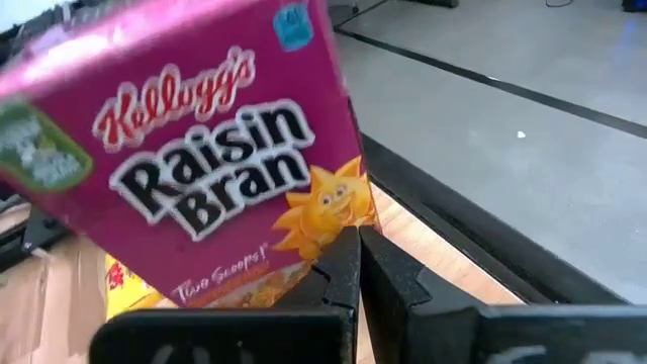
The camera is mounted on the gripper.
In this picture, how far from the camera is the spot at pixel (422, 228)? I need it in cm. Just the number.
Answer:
15.6
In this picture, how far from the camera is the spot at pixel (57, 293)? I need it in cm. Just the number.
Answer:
41.2
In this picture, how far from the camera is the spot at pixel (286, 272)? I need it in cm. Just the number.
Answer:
11.2
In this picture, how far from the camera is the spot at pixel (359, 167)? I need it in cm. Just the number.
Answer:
10.2
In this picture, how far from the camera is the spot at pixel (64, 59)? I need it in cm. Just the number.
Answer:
6.5
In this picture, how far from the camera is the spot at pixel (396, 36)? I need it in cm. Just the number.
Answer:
255.8
